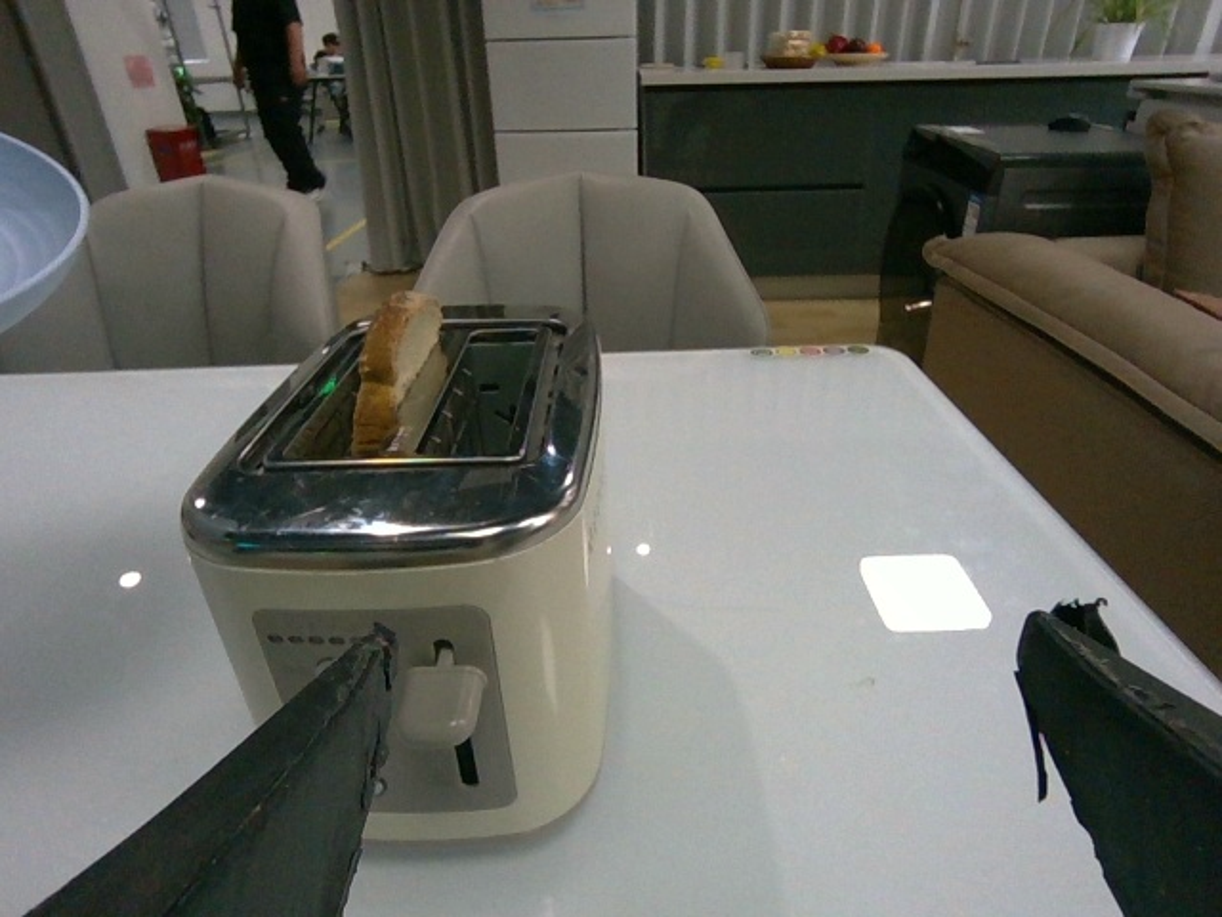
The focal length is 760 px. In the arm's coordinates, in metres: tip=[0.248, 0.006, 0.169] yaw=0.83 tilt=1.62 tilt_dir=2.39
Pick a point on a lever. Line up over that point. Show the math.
Lever: at (443, 698)
Going straight down, the gripper lands: below the image
Gap right in the image ≈ -0.068 m
Gap up in the image ≈ 0.110 m
Image right, in the arm's axes = (cos(yaw), sin(yaw)) = (cos(0.83), sin(0.83)) = (0.675, 0.738)
Image up, in the arm's axes = (-sin(yaw), cos(yaw)) = (-0.738, 0.675)
Move = gap right × image right + gap up × image up = -0.068 × (0.675, 0.738) + 0.110 × (-0.738, 0.675) = (-0.127, 0.024) m
Target = tip + move = (0.248, 0.006) + (-0.127, 0.024) = (0.121, 0.030) m
Length of the move = √((-0.127)² + 0.024²) = 0.129 m
Lined up to begin with (within 0.02 m)? 0.129 ≥ 0.02, so no
